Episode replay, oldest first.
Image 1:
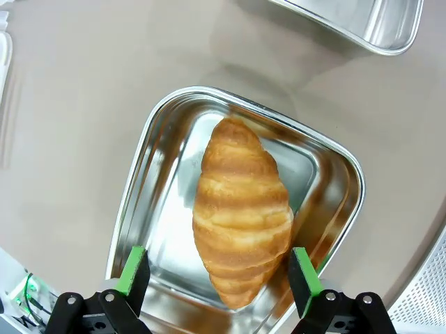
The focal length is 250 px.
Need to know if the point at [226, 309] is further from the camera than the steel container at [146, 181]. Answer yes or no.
yes
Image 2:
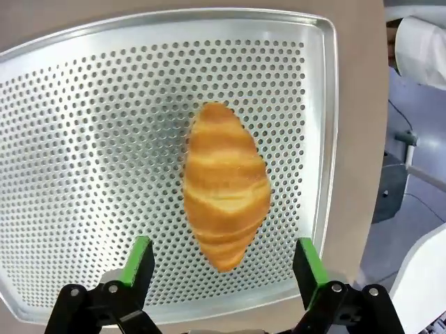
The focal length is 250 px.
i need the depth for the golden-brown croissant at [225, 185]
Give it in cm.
16.9 cm
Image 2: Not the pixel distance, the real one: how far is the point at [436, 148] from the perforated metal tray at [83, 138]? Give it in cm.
220.4 cm
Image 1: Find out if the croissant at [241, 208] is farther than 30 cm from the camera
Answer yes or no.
no
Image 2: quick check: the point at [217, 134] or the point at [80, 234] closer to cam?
the point at [217, 134]
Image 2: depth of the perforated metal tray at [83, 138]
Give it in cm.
18.2 cm
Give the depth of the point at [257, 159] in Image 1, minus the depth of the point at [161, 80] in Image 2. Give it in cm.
-2.8 cm
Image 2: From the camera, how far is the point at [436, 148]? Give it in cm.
147.0 cm
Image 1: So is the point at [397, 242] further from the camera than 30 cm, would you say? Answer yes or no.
no
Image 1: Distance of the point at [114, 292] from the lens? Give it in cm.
8.7 cm
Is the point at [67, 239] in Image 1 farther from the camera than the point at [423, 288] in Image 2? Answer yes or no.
no
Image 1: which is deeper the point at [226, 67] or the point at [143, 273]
the point at [226, 67]
